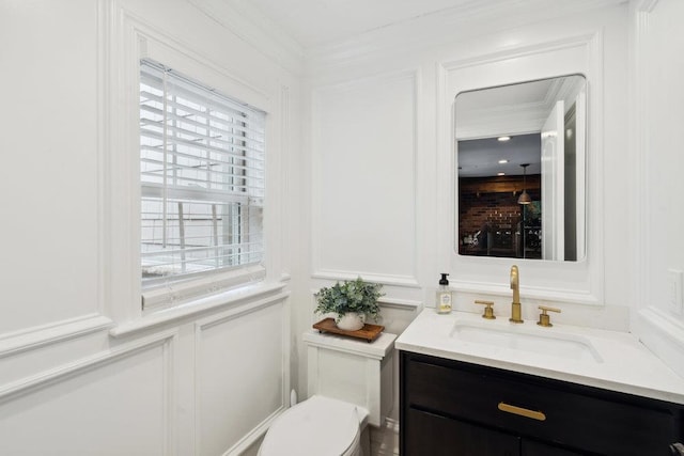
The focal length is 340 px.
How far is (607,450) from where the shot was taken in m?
1.04

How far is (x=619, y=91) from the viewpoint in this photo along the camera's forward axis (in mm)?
1449

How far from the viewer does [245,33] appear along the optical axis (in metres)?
1.67

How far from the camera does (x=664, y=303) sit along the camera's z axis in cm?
116

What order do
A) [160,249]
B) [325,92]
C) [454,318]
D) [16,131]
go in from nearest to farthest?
[16,131]
[160,249]
[454,318]
[325,92]

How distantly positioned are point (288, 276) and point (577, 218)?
1.51m

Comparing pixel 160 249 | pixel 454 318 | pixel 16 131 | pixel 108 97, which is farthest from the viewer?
pixel 454 318

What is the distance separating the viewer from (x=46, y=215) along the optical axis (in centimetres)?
99

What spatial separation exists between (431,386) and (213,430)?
100 centimetres

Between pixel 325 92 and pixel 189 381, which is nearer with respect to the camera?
pixel 189 381

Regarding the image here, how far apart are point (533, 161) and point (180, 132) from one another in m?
1.59

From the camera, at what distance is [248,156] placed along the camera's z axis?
6.01 feet

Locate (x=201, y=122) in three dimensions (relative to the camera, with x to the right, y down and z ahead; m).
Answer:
(-0.65, -0.49, 1.57)

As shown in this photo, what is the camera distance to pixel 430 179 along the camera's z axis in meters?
1.80

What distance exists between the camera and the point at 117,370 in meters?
1.17

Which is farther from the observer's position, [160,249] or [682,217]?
[160,249]

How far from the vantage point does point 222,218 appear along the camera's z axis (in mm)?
1701

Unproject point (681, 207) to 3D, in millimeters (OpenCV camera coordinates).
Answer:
(1046, -63, 1044)

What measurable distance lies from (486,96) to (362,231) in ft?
3.13

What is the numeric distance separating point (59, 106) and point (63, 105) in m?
0.01

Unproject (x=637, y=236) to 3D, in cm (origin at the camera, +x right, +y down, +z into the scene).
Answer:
(119, 3, 136)

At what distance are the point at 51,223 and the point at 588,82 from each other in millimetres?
2104

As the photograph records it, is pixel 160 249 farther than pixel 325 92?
No
